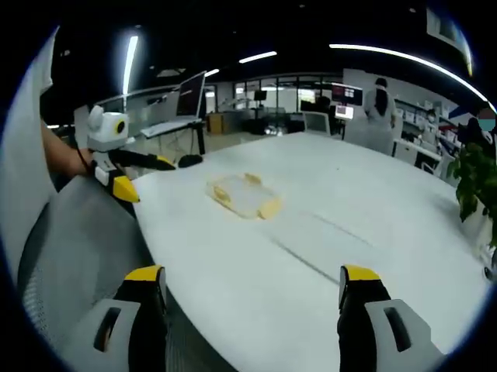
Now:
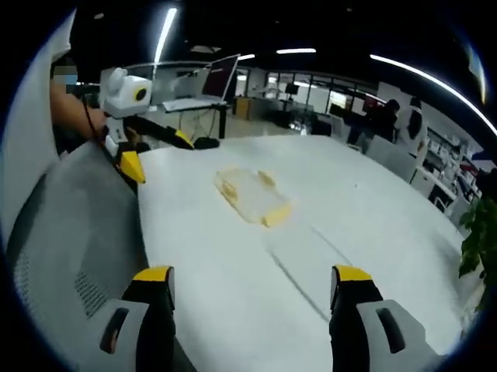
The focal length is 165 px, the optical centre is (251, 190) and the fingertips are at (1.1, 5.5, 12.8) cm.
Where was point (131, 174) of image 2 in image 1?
[125, 197]
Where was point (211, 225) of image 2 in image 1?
[211, 227]
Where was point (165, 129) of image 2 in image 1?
[147, 157]
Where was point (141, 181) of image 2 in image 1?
[136, 200]
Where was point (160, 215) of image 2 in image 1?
[158, 229]
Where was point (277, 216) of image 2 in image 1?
[271, 208]
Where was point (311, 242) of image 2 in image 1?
[308, 224]
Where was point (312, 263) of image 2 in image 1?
[314, 240]
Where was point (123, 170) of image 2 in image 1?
[116, 195]
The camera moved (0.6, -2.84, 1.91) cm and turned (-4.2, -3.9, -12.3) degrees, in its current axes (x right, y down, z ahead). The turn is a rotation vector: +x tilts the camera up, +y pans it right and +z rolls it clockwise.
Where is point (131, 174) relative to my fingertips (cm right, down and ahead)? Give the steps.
Match in image 1: (125, 197)
Lens distortion: too large to triangulate
Depth ≈ 17.9 cm
Right of the camera ≈ -16.1 cm
Down from the camera ≈ -2.1 cm
Offset = (right, down, depth) - fingertips = (-16.1, -2.1, 17.9) - (1.1, 5.5, 12.8) = (-17.2, -7.6, 5.1) cm
Between the fingers? no
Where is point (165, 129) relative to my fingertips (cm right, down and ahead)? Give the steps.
Match in image 1: (147, 157)
Lens distortion: too large to triangulate
Depth ≈ 24.9 cm
Right of the camera ≈ -15.1 cm
Down from the camera ≈ -10.7 cm
Offset = (right, down, depth) - fingertips = (-15.1, -10.7, 24.9) - (1.1, 5.5, 12.8) = (-16.2, -16.2, 12.1) cm
Between the fingers? no
